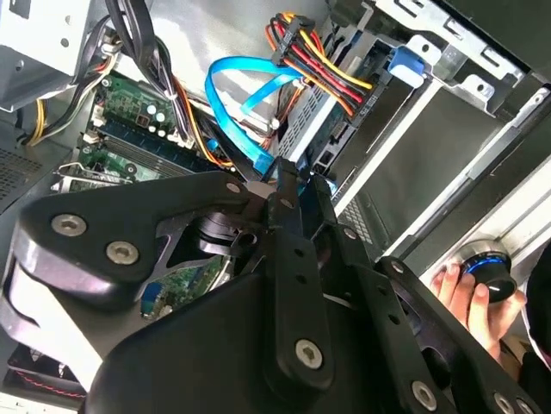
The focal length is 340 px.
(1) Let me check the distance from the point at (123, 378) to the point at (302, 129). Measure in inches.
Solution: 6.8 inches
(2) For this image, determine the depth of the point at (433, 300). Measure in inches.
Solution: 4.2 inches
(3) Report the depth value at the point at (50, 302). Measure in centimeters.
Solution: 6.5 centimeters
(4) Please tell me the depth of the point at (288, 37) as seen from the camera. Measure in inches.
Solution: 6.3 inches
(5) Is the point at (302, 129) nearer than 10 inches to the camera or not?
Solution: yes
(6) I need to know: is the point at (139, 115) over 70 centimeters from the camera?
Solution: no
